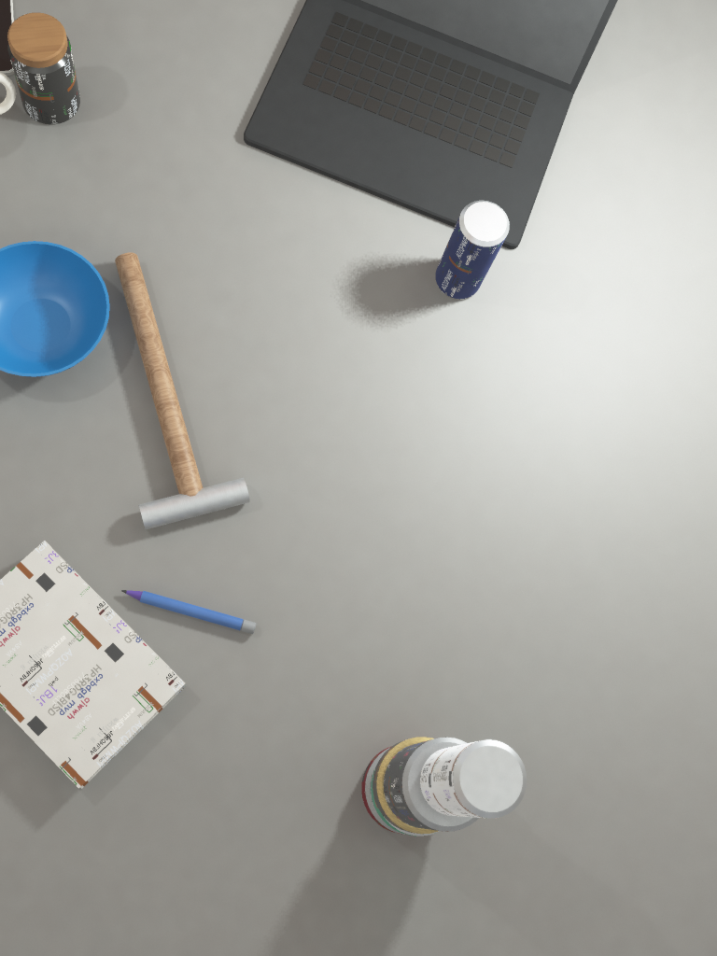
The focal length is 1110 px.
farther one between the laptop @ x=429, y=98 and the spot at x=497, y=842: The laptop @ x=429, y=98.
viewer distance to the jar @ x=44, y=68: 116.0 centimeters.
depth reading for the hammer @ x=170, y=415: 115.2 centimeters.
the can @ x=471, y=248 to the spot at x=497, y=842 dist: 60.0 centimeters.
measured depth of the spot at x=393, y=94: 130.9 centimeters.
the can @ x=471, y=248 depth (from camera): 114.6 centimeters.
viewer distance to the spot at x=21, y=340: 117.6 centimeters.
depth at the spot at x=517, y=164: 130.6 centimeters.
